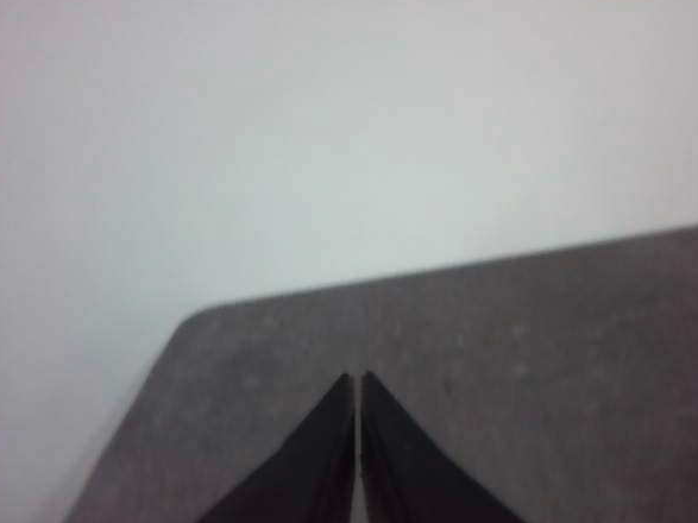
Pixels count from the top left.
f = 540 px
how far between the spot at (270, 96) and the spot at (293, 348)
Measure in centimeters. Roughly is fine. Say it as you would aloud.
thirty-one centimetres

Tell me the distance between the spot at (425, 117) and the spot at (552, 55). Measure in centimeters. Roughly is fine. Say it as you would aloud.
seventeen centimetres

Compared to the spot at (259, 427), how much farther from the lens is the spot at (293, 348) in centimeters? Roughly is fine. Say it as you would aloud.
twelve centimetres

